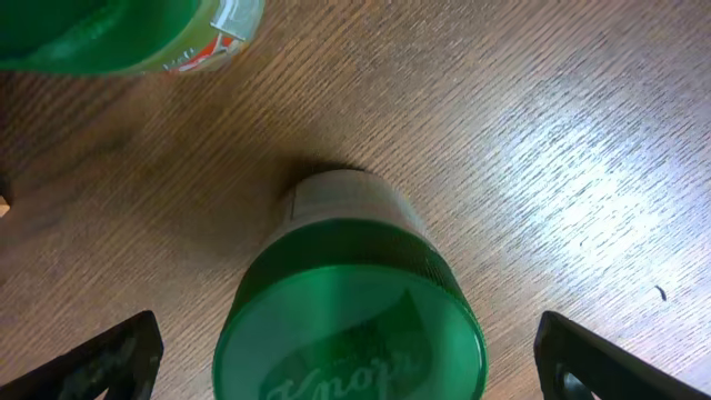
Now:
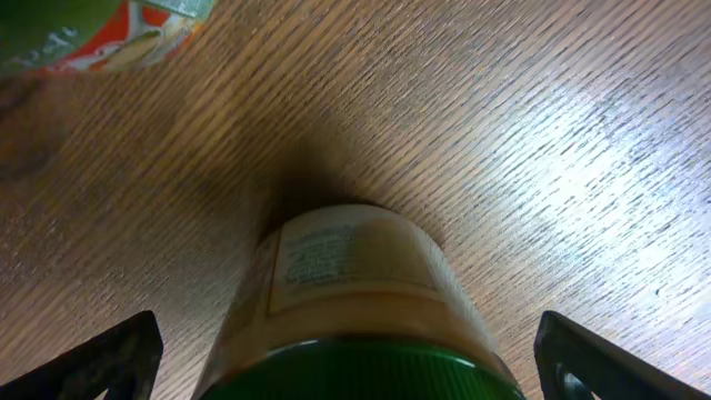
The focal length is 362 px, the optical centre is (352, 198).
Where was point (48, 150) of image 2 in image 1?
[132, 131]
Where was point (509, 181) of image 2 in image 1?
[462, 155]
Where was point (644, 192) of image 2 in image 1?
[563, 164]
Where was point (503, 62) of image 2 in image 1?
[452, 69]
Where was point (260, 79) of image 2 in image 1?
[283, 81]
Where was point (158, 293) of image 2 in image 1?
[202, 242]
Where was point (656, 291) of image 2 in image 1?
[580, 243]
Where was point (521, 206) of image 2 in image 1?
[472, 174]
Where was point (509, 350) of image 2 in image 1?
[470, 291]
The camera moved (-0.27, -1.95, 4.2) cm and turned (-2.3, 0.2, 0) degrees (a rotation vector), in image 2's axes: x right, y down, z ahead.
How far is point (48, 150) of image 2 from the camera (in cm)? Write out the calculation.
In image 1: (132, 131)
Lens distortion: small
Corrected for the turn = (132, 131) rotated by (2.3, -0.2, 0) degrees = (128, 116)
Parallax in x = 128 - 48 = 80 px
Pixels from centre = 128 - 352 = -224 px
Depth = (focal length × move right - pixels from centre × move ahead) / parallax = (362 × (-0.27) - (-224) × 4.2) / 80 = (-97.74 - (-940.8)) / 80 = 843.06 / 80 = 10.5 cm
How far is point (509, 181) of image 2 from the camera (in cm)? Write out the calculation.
In image 1: (462, 155)
Lens distortion: small
Corrected for the turn = (462, 155) rotated by (2.3, -0.2, 0) degrees = (461, 140)
Parallax in x = 461 - 509 = -48 px
Pixels from centre = 461 - 352 = 109 px
Depth = (focal length × move right - pixels from centre × move ahead) / parallax = (362 × (-0.27) - 109 × 4.2) / (-48) = (-97.74 - 457.8) / (-48) = -555.54 / (-48) = 11.6 cm
